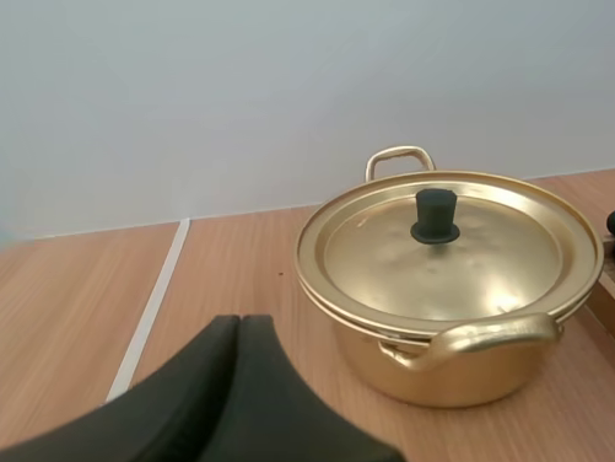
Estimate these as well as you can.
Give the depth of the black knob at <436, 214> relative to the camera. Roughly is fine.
around 27 cm
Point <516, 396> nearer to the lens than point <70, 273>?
yes
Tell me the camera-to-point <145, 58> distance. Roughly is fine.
around 43 cm
